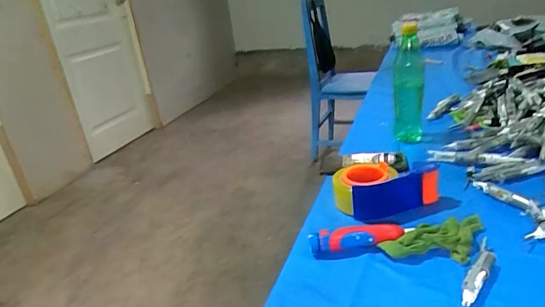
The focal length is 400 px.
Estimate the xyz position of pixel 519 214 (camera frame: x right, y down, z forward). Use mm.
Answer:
(358, 88, 560)

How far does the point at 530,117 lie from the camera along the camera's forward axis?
758 mm

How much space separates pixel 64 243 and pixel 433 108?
1.651 meters

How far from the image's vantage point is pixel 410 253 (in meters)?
0.511

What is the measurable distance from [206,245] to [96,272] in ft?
1.429

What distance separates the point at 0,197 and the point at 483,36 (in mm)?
2254

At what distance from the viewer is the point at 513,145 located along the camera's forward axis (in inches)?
28.53

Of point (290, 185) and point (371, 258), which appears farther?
point (290, 185)

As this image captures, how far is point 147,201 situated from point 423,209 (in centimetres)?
175.0

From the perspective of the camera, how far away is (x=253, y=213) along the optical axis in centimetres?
202.4

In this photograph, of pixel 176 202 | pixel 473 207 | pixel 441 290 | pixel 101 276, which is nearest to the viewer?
pixel 441 290

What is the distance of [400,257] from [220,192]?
1.669m

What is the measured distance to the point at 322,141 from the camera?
2.124 m

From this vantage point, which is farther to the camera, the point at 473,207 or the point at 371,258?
the point at 473,207

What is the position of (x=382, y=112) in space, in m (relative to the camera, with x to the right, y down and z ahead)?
(0.276, -0.102, 0.988)

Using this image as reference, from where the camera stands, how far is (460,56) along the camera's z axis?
4.878ft

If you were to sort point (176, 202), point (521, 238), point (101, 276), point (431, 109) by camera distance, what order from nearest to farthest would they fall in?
point (521, 238), point (431, 109), point (101, 276), point (176, 202)

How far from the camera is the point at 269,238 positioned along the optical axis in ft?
5.410

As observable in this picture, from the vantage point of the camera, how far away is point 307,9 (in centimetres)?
211.5

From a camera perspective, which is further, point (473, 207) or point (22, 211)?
point (22, 211)

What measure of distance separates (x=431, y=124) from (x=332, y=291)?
1.776 feet

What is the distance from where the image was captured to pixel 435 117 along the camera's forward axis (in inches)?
36.92

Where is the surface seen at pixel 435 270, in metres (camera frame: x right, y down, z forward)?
(0.204, 0.146, 0.485)
